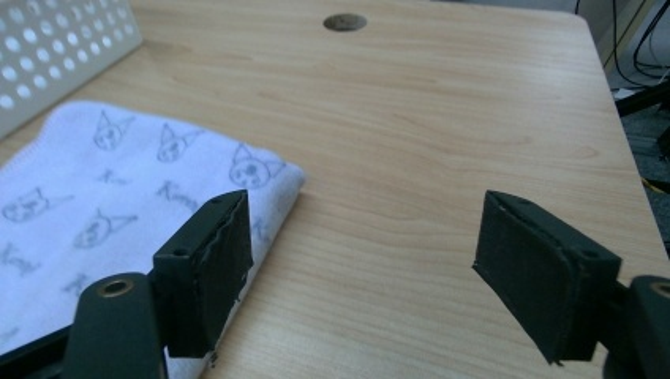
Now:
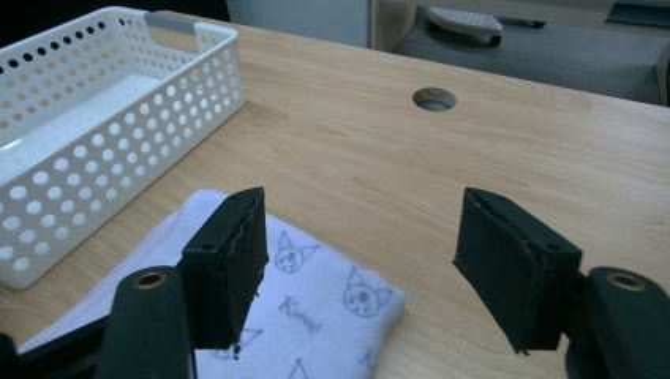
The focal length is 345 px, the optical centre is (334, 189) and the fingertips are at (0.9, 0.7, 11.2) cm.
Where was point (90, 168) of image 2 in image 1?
out of view
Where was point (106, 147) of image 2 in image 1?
out of view
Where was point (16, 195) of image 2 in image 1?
out of view
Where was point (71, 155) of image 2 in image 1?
out of view
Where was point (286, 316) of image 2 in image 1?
[166, 200]
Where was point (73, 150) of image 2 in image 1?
out of view
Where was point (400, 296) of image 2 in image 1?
[295, 170]
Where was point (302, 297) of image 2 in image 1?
[184, 180]
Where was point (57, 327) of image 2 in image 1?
out of view
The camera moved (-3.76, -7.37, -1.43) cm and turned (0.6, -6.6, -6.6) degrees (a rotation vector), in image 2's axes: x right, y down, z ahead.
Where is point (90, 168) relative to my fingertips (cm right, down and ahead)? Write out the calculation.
Match in image 1: out of view, so can't triangulate
Depth ≈ 25.8 cm
Right of the camera ≈ -18.4 cm
Down from the camera ≈ -1.6 cm
From the fingertips = (right, down, depth) − fingertips = (-18.4, -1.6, 25.8) − (0.9, 0.7, 11.2) = (-19.3, -2.3, 14.6) cm
Between the fingers? no
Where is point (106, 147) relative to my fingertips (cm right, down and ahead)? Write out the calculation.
Match in image 1: out of view, so can't triangulate
Depth ≈ 26.3 cm
Right of the camera = (x − centre x) × depth / focal length = (106 − 334) × 26.3 / 345 = -17.4 cm
Down from the camera = (y − centre y) × depth / focal length = (147 − 189) × 26.3 / 345 = -3.2 cm
From the fingertips = (right, down, depth) − fingertips = (-17.4, -3.2, 26.3) − (0.9, 0.7, 11.2) = (-18.3, -3.9, 15.1) cm
Between the fingers? no
